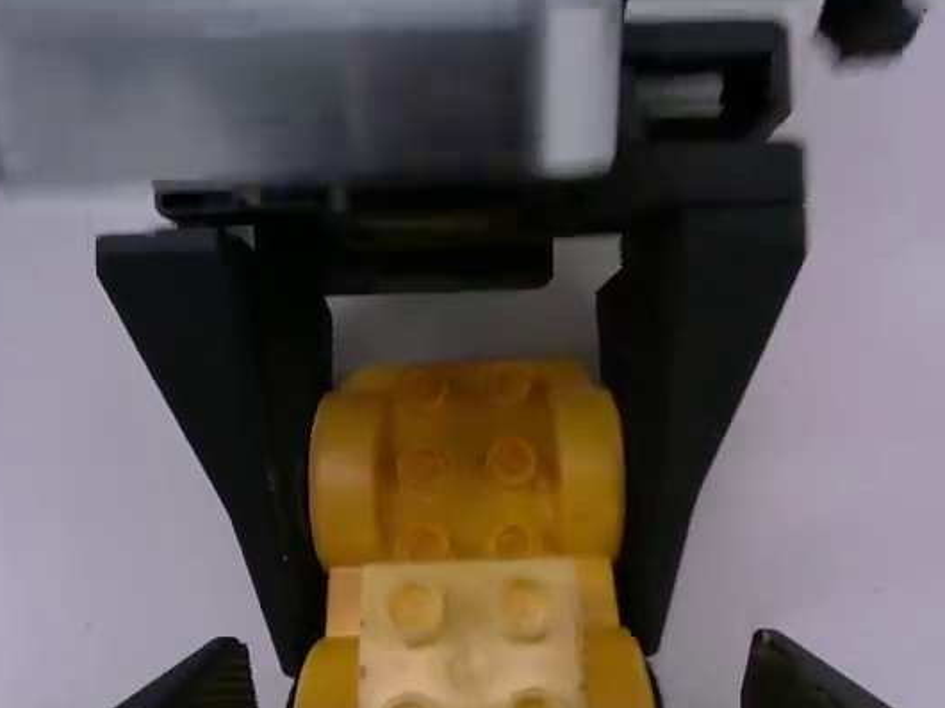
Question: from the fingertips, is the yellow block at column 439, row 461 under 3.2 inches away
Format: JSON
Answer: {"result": true}

